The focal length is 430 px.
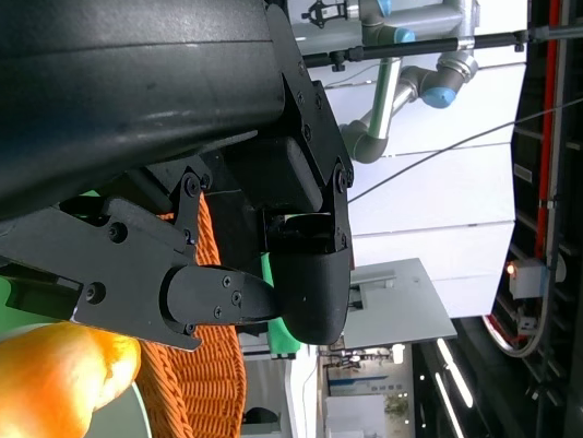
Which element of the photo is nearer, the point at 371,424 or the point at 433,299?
the point at 433,299

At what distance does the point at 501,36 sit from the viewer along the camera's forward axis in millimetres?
803

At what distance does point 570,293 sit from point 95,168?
5.368m

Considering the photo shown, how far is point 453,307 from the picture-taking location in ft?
8.357

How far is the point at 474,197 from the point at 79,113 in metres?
2.329

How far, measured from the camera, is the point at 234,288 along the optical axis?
157mm

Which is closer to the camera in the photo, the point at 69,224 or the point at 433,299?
the point at 69,224

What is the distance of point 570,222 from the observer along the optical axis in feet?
14.201

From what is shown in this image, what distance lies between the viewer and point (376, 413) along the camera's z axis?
5.315 meters

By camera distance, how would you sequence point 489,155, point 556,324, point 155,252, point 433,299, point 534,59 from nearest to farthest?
1. point 155,252
2. point 433,299
3. point 489,155
4. point 534,59
5. point 556,324

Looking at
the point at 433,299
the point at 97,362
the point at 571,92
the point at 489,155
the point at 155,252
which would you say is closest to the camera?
the point at 155,252

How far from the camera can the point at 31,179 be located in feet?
0.208

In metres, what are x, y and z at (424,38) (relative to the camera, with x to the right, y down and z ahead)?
(0.501, -0.680, 1.622)

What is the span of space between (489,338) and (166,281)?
625.2 cm

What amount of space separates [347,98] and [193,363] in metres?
1.701

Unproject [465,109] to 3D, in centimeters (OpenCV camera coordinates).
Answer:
(81.1, -50.8, 199.0)

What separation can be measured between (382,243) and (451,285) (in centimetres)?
51.9

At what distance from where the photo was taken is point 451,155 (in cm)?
208.9

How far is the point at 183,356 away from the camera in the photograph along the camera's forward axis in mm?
494

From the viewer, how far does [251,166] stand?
122 millimetres

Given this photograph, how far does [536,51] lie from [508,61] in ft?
9.177

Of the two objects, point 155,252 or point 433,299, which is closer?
point 155,252

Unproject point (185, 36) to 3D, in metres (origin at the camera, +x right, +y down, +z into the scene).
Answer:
(-0.019, -0.033, 0.077)
